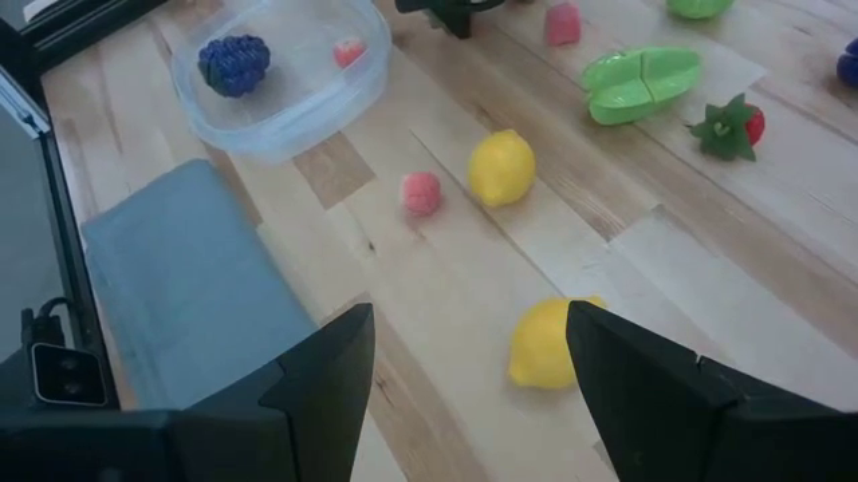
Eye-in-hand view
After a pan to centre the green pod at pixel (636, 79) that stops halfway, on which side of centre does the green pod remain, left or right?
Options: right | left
right
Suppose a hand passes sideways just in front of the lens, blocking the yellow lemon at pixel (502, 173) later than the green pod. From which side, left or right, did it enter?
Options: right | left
right
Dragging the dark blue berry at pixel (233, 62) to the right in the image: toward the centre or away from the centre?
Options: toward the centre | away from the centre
toward the centre
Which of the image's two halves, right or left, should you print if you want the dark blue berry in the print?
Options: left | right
left
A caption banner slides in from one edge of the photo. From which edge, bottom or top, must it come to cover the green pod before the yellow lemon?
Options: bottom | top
top
